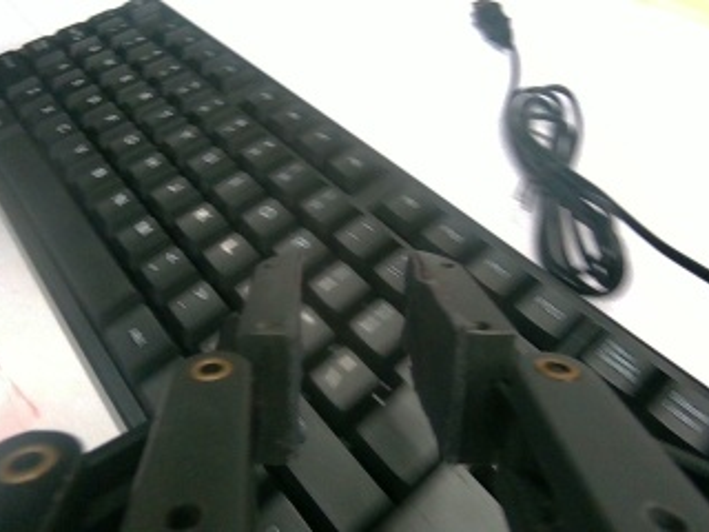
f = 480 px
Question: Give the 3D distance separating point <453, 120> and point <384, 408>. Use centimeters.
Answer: 15.7 centimeters

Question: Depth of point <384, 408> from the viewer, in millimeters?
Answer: 129 millimeters

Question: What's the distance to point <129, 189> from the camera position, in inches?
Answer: 6.9 inches

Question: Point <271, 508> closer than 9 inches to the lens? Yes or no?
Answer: yes

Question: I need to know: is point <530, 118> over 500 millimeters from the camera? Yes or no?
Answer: no

